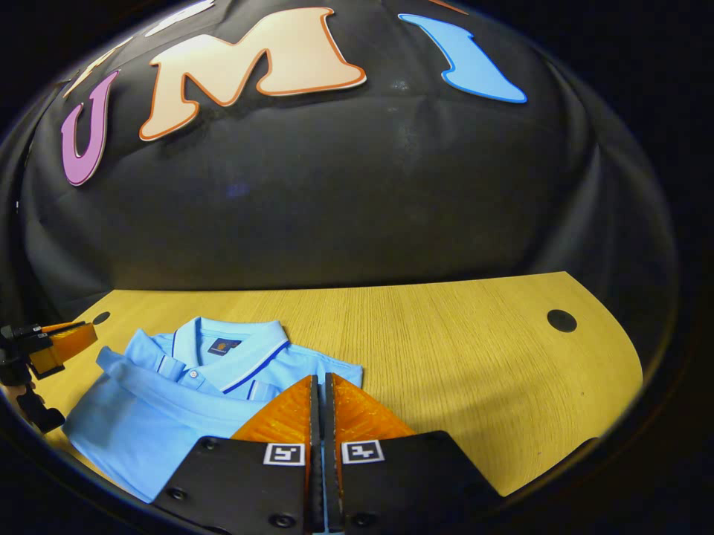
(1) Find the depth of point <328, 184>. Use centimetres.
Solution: around 30.0 cm
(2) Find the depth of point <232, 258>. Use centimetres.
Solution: around 35.0 cm
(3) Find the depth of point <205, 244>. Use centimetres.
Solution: around 33.2 cm
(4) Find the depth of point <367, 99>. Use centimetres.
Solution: around 24.4 cm
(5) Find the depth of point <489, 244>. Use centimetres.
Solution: around 35.4 cm
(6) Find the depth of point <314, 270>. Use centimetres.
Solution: around 36.8 cm
